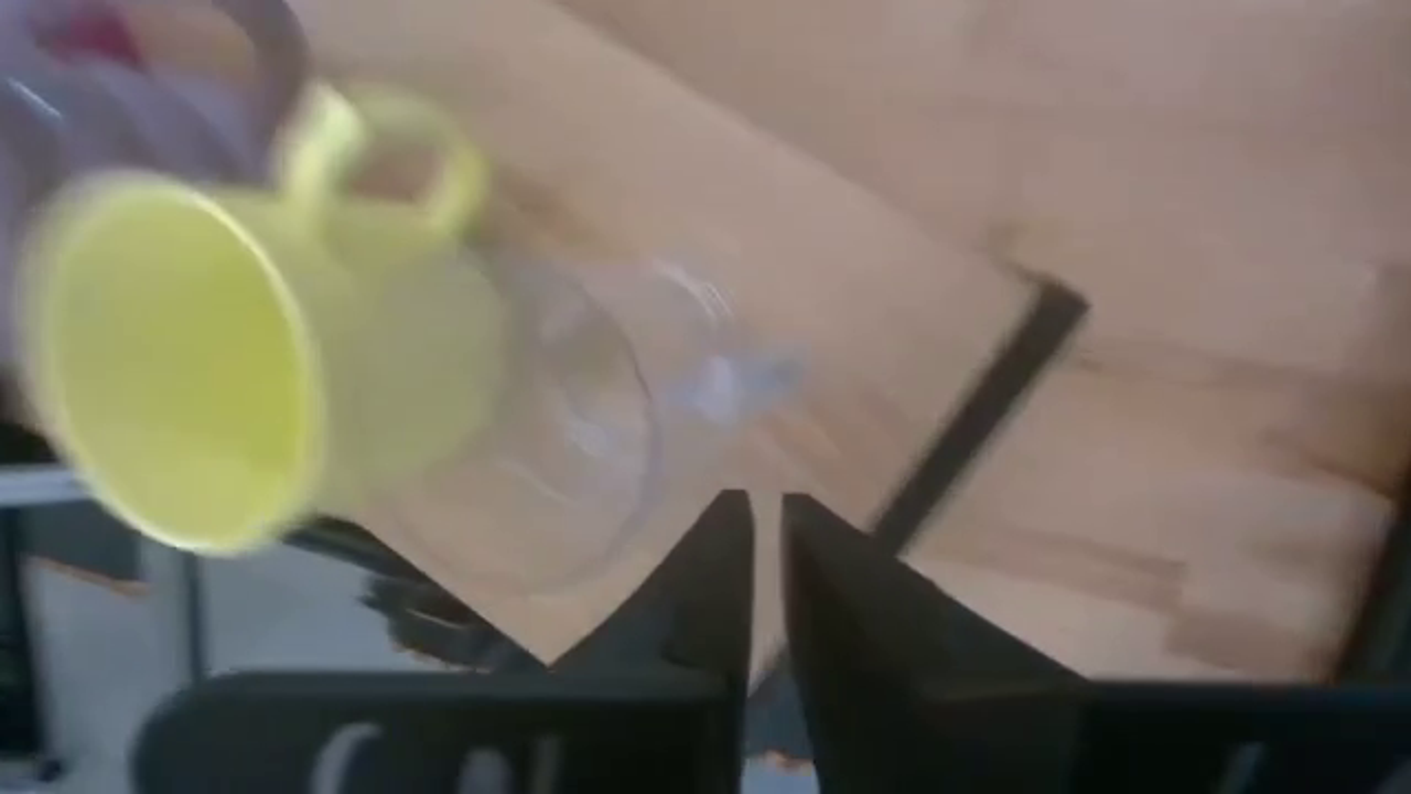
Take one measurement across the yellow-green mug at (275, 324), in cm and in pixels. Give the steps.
Physical size ≈ 7.6 cm
Edges: (220, 188), (349, 506)
Size in the image = √((349 − 220)² + (506 − 188)²) = 343 px
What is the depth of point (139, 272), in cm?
17.2
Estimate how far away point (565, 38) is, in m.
0.216
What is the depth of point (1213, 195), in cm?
29.9
